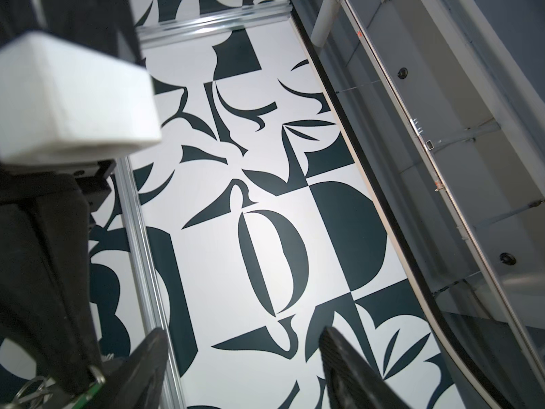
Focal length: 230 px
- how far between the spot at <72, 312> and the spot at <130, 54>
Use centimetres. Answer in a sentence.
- The distance of the spot at <72, 312> from the spot at <130, 54> is about 10.1cm.
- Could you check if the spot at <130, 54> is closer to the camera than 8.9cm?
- Yes
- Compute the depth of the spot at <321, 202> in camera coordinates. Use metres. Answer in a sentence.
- The z-distance from the camera to the spot at <321, 202> is 0.549m.
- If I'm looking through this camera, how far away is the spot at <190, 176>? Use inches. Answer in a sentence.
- The camera sees the spot at <190, 176> at a depth of 20.2in.
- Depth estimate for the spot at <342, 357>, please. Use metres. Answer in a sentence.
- The spot at <342, 357> sits 0.083m from the camera.
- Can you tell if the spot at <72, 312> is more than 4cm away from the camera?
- Yes
